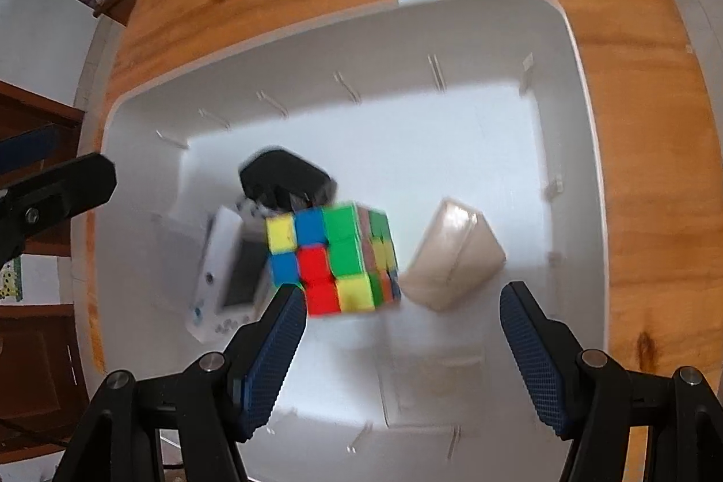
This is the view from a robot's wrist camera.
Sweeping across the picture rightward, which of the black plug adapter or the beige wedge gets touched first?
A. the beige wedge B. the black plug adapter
B

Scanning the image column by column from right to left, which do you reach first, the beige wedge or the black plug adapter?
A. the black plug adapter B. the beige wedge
B

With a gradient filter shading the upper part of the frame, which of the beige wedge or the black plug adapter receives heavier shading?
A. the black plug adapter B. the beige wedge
A

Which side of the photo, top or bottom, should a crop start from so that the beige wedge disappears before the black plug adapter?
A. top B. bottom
B

